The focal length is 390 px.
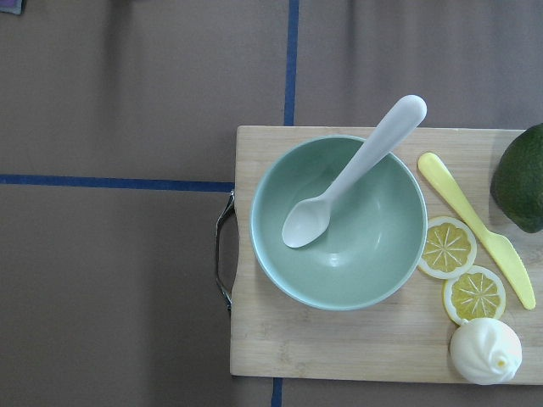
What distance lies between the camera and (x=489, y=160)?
0.374m

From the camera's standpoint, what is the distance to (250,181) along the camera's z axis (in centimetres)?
37.9

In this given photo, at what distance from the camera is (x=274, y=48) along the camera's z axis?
39.8 centimetres

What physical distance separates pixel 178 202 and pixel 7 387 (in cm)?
25.4

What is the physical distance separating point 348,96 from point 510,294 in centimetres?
24.4

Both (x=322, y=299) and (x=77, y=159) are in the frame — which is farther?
(x=77, y=159)

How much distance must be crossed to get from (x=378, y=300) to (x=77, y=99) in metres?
0.349

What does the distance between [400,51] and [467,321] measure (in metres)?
0.267

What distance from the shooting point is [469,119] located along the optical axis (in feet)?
1.272

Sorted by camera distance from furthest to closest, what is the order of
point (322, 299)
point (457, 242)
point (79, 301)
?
point (79, 301) > point (457, 242) > point (322, 299)

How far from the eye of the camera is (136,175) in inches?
15.61

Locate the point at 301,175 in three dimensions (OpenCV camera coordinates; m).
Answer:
(0.025, -0.024, 0.340)

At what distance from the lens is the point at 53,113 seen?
0.402 metres

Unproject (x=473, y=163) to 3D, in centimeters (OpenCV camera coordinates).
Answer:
(19.1, -3.7, 37.4)

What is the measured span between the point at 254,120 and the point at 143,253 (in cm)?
17.4

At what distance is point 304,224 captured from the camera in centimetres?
34.2

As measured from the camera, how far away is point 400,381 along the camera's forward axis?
1.199 feet

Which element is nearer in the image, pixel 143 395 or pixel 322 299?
pixel 322 299

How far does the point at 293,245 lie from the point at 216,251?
86mm

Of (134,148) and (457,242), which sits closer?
(457,242)

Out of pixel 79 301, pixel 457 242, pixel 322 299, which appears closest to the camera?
pixel 322 299

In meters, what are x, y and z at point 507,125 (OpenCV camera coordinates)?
(0.232, -0.075, 0.386)

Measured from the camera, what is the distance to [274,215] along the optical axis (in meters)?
0.338
